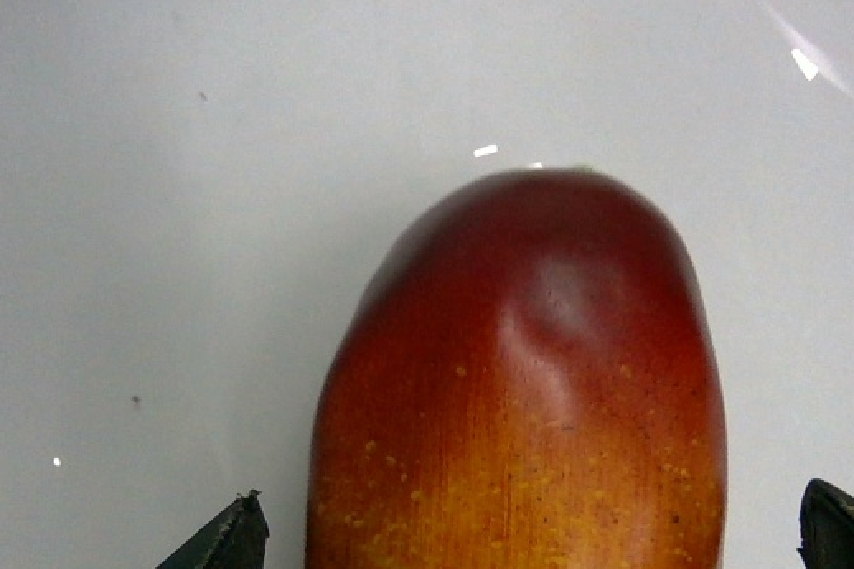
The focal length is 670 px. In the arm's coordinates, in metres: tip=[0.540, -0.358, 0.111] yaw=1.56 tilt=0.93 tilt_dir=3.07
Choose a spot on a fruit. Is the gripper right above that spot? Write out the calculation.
Fruit: pixel (518, 487)
Going straight down, the gripper lands at: (528, 504)
Error right in the image: about -0.006 m
Error up in the image: about -0.003 m
Image right, in the arm's axes = (cos(yaw), sin(yaw)) = (cos(1.56), sin(1.56)) = (0.011, 1.000)
Image up, in the arm's axes = (-sin(yaw), cos(yaw)) = (-1.000, 0.011)
Move = error right * image right + error up * image up = -0.006 * (0.011, 1.000) + (-0.003) * (-1.000, 0.011) = (0.003, -0.006) m
Goal = tip + move = (0.540, -0.358) + (0.003, -0.006) = (0.543, -0.364) m
Length of the move = sqrt(0.003^2 + (-0.006)^2) = 0.007 m
Lined up (within 0.02 m)? 0.007 < 0.02, so yes
